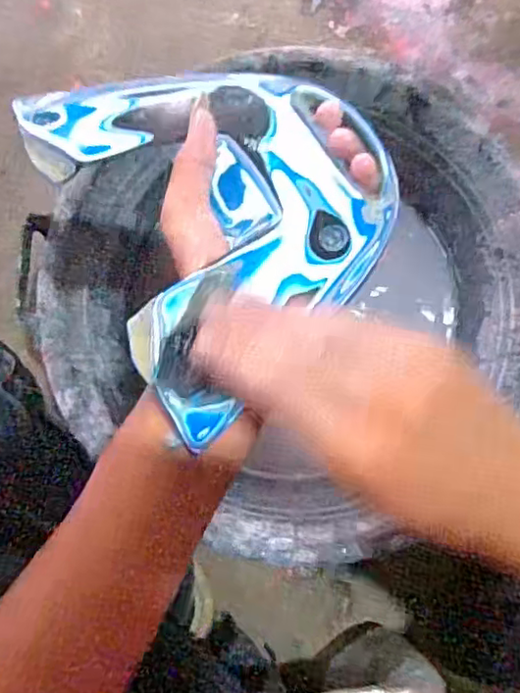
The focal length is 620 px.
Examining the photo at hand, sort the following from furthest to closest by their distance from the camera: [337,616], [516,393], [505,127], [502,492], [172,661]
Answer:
1. [505,127]
2. [337,616]
3. [516,393]
4. [172,661]
5. [502,492]

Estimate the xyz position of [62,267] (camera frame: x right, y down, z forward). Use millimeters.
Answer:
(-182, -74, 563)

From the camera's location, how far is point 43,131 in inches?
12.54

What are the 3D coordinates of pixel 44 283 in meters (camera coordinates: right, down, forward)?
(-0.198, -0.059, 0.561)

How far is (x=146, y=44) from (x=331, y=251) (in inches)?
24.04

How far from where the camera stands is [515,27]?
2.666ft

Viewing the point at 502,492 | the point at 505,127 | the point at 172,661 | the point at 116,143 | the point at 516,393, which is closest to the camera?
the point at 502,492

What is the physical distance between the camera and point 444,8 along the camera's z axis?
2.694ft

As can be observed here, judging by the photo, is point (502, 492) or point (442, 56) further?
point (442, 56)

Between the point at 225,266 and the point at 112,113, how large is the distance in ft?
0.370

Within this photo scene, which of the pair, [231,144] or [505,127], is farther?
[505,127]

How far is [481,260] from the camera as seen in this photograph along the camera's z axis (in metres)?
0.627

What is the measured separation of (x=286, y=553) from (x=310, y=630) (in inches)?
7.09

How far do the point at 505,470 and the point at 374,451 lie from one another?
0.060 m

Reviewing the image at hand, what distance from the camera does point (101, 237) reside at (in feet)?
1.894

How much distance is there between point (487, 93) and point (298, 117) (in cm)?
56.9

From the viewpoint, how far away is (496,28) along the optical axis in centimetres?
80.4

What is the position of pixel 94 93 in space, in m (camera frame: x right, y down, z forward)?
(-0.094, -0.144, 0.341)

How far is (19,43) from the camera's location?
77.8 centimetres

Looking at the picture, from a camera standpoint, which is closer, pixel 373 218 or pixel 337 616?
pixel 373 218

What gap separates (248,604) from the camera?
26.05 inches

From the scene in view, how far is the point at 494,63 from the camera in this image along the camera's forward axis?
31.53 inches

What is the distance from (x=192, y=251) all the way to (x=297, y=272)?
54 millimetres
